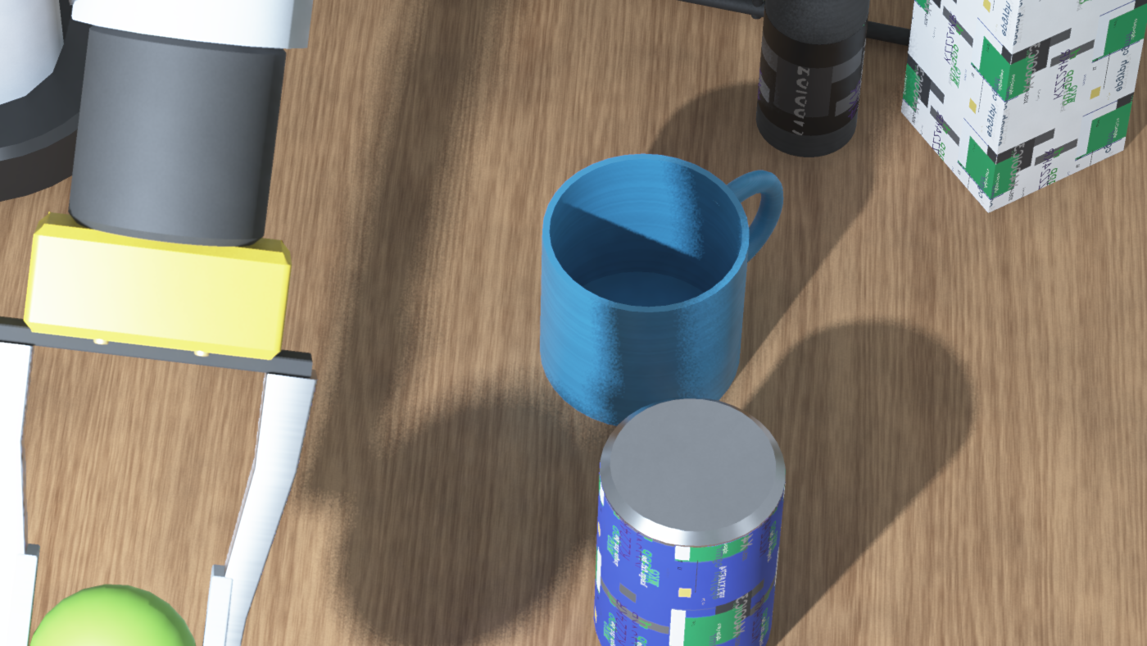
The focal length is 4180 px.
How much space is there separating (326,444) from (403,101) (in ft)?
0.66

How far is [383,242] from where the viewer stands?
187.0cm

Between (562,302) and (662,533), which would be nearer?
(662,533)

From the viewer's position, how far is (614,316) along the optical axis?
1.75 meters

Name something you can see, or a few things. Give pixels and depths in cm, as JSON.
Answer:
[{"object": "can", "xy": [688, 527], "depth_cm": 163.8}]

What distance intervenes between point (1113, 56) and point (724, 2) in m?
0.20

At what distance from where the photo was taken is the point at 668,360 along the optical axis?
1.77 meters

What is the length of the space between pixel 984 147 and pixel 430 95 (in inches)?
10.17

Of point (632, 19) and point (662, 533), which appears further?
point (632, 19)

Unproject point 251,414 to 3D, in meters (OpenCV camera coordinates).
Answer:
(-0.139, 0.040, 1.808)

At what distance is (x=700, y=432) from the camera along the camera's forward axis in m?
1.67

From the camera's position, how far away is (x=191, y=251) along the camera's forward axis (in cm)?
140.1

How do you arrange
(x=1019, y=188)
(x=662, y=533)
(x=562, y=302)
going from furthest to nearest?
(x=1019, y=188) > (x=562, y=302) > (x=662, y=533)

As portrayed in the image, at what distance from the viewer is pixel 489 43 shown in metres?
1.95

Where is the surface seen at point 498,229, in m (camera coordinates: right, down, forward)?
(-0.034, -0.042, 1.876)

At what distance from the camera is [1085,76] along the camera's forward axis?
1.85 meters

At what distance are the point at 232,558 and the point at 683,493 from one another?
27.3 cm

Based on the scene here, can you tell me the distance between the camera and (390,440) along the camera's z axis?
180.0 cm
